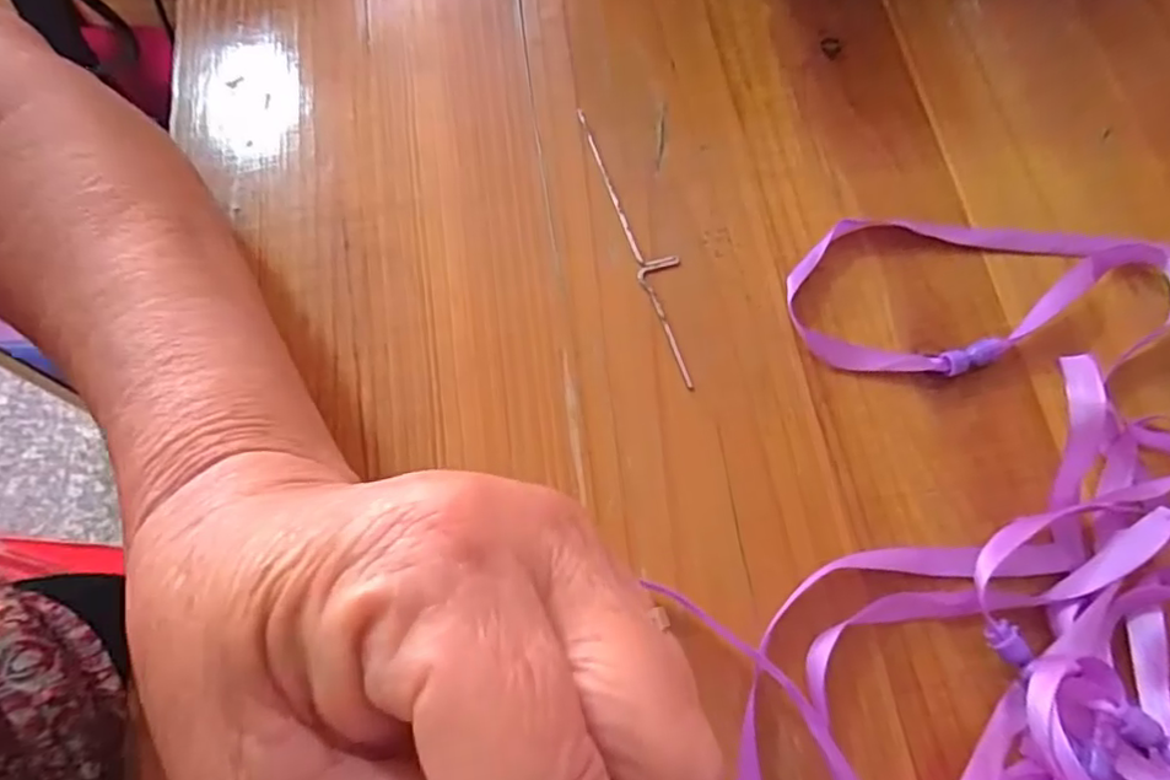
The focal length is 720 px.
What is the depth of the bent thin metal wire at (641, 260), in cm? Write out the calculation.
Endpoints: (581, 109), (685, 386)
Real size ≈ 11.0 cm
Apparent size = √((685 - 581)² + (386 - 109)²) = 296 px
Depth = focal length · real size / apparent size = 720 · 11.0 / 296 = 26.8 cm
